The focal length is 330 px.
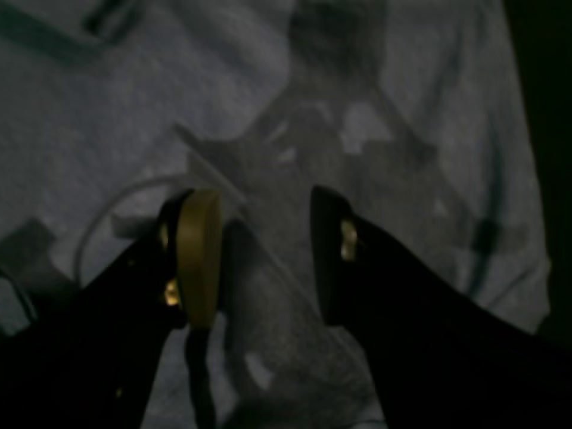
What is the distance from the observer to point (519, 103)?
0.478ft

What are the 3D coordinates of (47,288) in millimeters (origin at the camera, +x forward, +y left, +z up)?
(160, 124, -39)

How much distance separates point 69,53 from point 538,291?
0.24 meters

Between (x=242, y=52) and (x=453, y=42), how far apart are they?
88 millimetres

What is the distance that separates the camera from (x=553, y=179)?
0.15m

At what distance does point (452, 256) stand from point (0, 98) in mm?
225

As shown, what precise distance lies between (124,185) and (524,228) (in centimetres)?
18.6

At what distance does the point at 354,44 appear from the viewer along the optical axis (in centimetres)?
14.1

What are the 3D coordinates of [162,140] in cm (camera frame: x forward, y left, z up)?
(14.9, 5.8, 3.4)

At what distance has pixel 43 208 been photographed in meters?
0.15

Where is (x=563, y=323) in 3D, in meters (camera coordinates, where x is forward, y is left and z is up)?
(0.160, -0.129, -0.051)

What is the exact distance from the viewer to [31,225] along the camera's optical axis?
155 millimetres

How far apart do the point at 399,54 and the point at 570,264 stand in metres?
0.12

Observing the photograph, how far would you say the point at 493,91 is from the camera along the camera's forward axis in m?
0.14

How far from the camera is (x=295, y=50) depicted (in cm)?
14.2

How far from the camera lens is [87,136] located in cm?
14.8

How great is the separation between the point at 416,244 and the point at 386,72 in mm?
77

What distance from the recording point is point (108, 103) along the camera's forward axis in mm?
146
